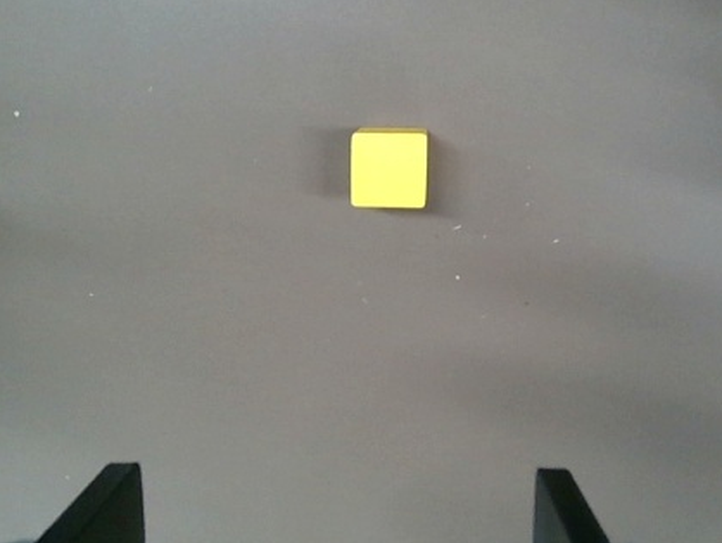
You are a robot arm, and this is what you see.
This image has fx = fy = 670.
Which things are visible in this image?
A yellow block, a grey surface with small specks on it, and two black gripper fingers are visible.
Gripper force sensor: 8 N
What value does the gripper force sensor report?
The gripper force sensor reports 8 N.
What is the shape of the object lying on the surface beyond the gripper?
A cube with rounded edges
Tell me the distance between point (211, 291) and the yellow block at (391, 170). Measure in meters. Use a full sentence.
distance from point (211, 291) to the yellow block at (391, 170) is roughly 0.182 m
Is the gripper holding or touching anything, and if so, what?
The gripper is not holding or touching anything.
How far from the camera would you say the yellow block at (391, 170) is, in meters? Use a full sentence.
The yellow block at (391, 170) lies at roughly 0.445 m from the camera.
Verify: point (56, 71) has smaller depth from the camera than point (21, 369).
Yes
